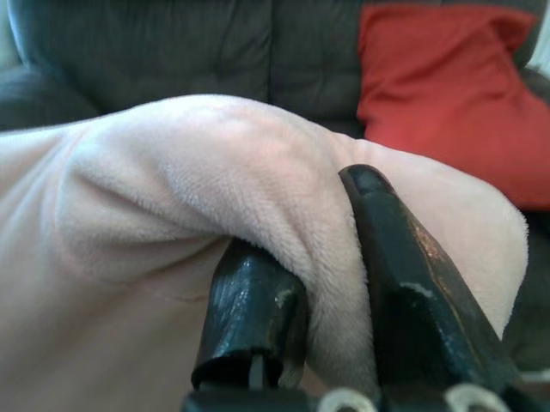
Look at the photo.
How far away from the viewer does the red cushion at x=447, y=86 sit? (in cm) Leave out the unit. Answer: 76.8
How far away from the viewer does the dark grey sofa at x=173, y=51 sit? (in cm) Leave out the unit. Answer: 88.9
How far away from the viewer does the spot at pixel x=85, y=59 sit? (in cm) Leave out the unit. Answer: 88.8
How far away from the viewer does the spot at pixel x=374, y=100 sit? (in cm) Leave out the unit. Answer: 78.8
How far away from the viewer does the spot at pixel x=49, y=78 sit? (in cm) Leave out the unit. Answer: 89.5
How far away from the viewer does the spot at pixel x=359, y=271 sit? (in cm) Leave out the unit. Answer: 6.0
